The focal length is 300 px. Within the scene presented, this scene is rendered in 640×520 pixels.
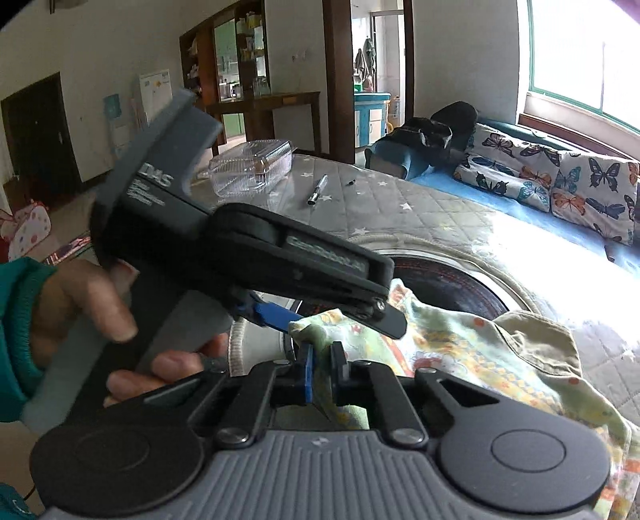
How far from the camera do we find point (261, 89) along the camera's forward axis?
265.7 cm

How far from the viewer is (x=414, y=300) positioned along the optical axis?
268 millimetres

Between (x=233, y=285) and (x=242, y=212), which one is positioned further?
(x=233, y=285)

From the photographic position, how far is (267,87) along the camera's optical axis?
271.4 cm

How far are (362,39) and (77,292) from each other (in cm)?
441.4

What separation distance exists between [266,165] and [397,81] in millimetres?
4175

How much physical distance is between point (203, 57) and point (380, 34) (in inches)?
104.86

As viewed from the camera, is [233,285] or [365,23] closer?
[233,285]

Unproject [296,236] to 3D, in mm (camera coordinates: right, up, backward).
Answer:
(-10, 17, -122)

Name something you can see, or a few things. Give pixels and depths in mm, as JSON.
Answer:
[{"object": "floral cloth", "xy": [440, 340], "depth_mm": 224}]

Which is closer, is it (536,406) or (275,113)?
(536,406)

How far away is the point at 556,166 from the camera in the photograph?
1.202 metres

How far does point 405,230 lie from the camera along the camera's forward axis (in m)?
0.411

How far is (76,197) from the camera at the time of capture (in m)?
3.123

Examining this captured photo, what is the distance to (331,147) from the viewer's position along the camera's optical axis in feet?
8.875

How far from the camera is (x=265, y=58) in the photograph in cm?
258.8

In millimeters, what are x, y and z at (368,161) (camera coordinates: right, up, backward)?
(254, 608, -1469)

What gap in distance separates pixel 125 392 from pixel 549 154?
6.356 ft
